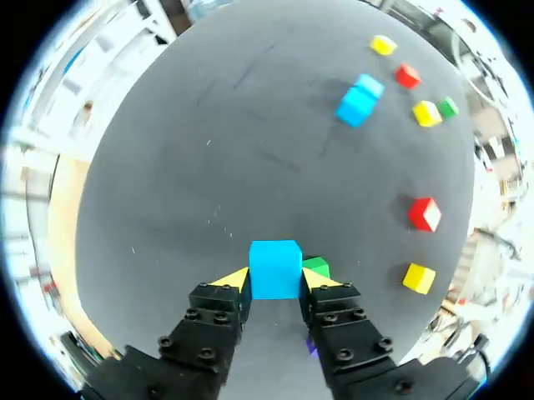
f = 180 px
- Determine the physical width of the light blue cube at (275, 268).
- 3.1 centimeters
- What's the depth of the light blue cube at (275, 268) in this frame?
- 9.9 centimeters
